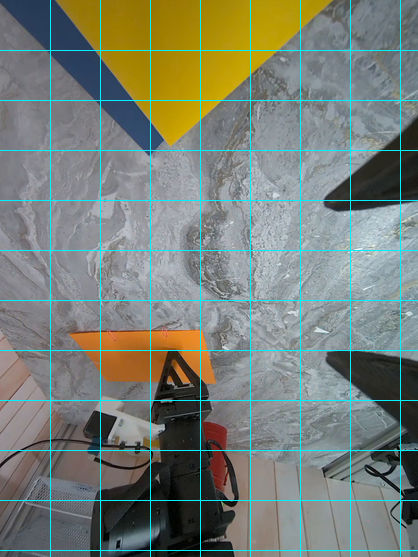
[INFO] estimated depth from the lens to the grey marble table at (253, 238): 25.3 cm
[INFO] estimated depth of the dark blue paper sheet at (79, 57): 17.6 cm
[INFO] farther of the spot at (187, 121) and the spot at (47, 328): the spot at (47, 328)
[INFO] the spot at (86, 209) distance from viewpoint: 25.3 cm
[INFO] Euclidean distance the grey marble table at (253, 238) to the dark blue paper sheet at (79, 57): 20.0 cm
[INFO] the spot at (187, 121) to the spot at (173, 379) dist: 30.2 cm
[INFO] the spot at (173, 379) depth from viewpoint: 32.4 cm
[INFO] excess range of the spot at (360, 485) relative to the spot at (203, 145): 49.1 cm
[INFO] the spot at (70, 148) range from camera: 21.6 cm
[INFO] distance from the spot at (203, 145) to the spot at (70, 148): 11.7 cm
